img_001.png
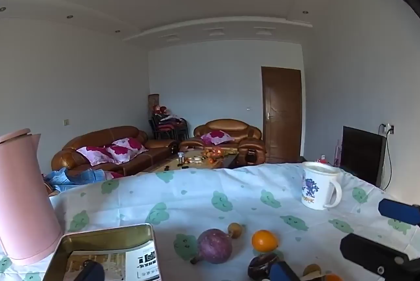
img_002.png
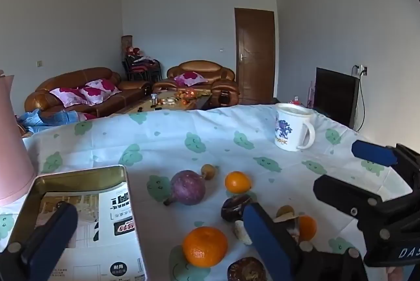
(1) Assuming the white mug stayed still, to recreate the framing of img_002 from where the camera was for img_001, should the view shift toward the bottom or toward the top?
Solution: Toward the bottom
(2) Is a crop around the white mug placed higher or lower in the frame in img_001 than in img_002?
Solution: Lower
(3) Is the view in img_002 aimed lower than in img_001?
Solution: Yes
